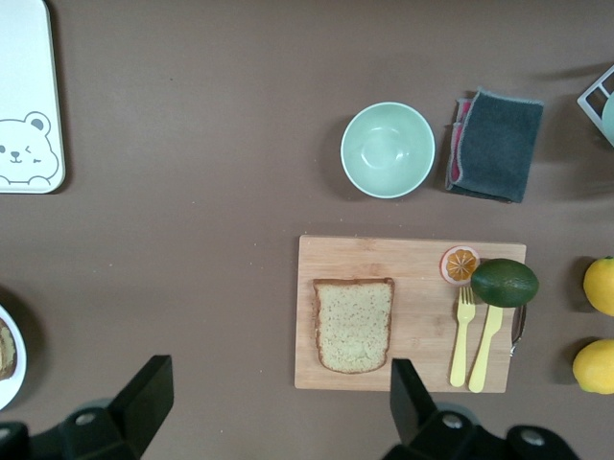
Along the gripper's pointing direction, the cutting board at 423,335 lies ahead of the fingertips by 0.38 meters.
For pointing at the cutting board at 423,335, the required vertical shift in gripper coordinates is down.
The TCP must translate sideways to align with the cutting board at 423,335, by 0.19 meters right.
